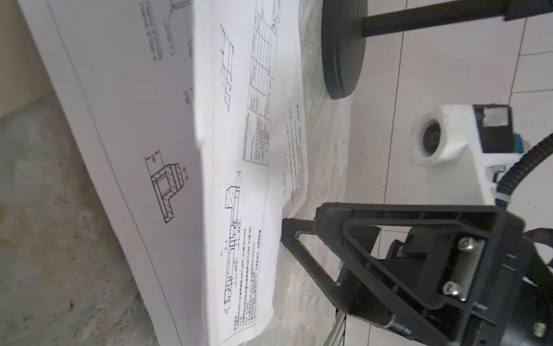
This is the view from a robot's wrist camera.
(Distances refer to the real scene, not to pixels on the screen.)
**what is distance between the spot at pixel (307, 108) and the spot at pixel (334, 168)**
The 3D distance between the spot at pixel (307, 108) and the spot at pixel (334, 168) comes to 13.1 centimetres.

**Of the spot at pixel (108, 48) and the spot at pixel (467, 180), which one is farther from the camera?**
From the camera's viewpoint, the farther of the spot at pixel (467, 180) and the spot at pixel (108, 48) is the spot at pixel (467, 180).

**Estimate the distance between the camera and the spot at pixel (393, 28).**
The spot at pixel (393, 28) sits 35.1 centimetres from the camera.

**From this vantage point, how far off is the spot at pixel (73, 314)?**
Looking through the camera, the spot at pixel (73, 314) is about 8.7 centimetres away.

